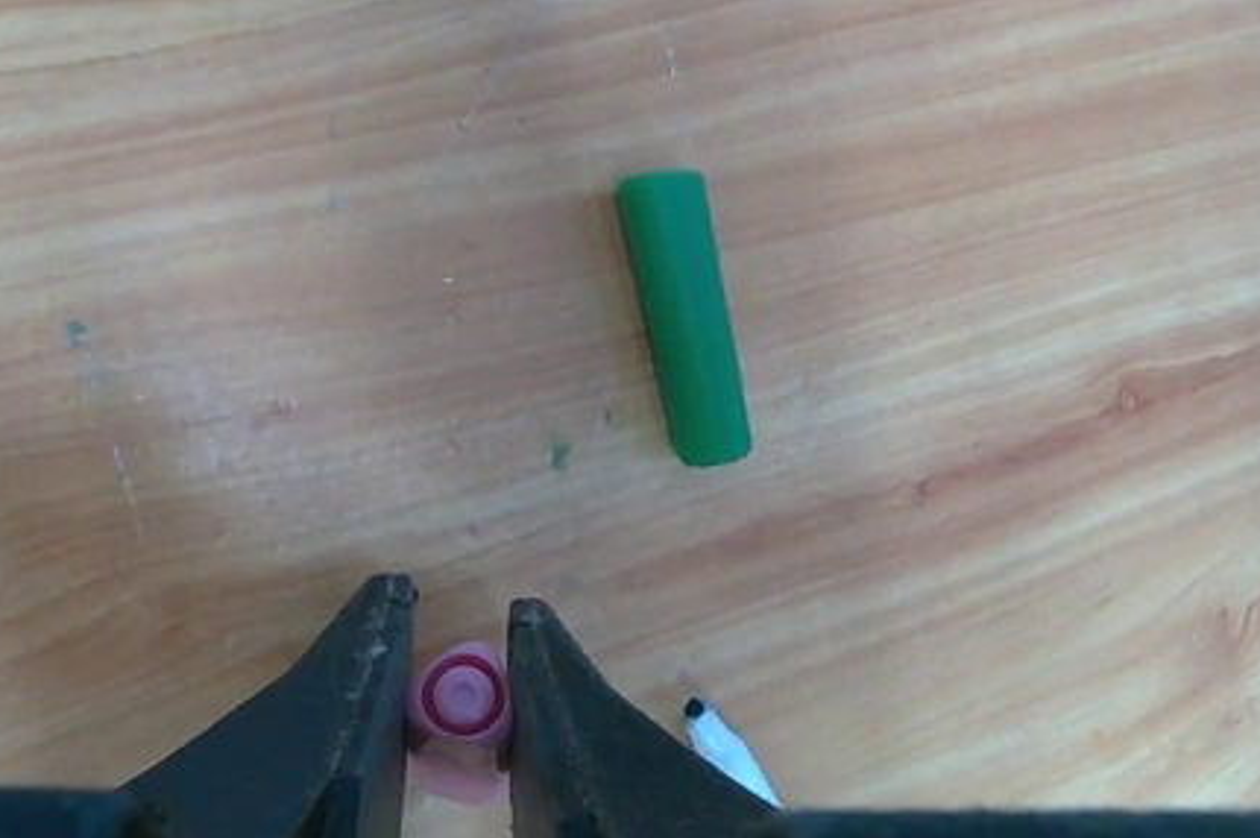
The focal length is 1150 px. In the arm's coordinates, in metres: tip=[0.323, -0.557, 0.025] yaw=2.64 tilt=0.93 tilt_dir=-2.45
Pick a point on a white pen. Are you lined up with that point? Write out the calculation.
White pen: pixel (707, 728)
Going straight down, the gripper lands at: (433, 611)
Error right in the image ≈ 0.044 m
Error up in the image ≈ -0.019 m
Image right, in the arm's axes = (cos(yaw), sin(yaw)) = (cos(2.64), sin(2.64)) = (-0.877, 0.481)
Image up, in the arm's axes = (-sin(yaw), cos(yaw)) = (-0.481, -0.877)
Move = error right · image right + error up · image up = 0.044 · (-0.877, 0.481) + (-0.019) · (-0.481, -0.877) = (-0.029, 0.038) m
Goal = tip + move = (0.323, -0.557) + (-0.029, 0.038) = (0.294, -0.519) m
Length of the move = √((-0.029)² + 0.038²) = 0.048 m
Lined up (within 0.02 m)? 0.048 ≥ 0.02, so no
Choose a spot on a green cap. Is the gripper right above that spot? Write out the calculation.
Green cap: pixel (660, 203)
Going straight down, the gripper lands at: (433, 611)
Error right in the image ≈ 0.027 m
Error up in the image ≈ 0.056 m
Image right, in the arm's axes = (cos(yaw), sin(yaw)) = (cos(2.64), sin(2.64)) = (-0.877, 0.481)
Image up, in the arm's axes = (-sin(yaw), cos(yaw)) = (-0.481, -0.877)
Move = error right · image right + error up · image up = 0.027 · (-0.877, 0.481) + 0.056 · (-0.481, -0.877) = (-0.051, -0.036) m
Goal = tip + move = (0.323, -0.557) + (-0.051, -0.036) = (0.272, -0.593) m
Length of the move = √((-0.051)² + (-0.036)²) = 0.062 m
Lined up (within 0.02 m)? 0.062 ≥ 0.02, so no
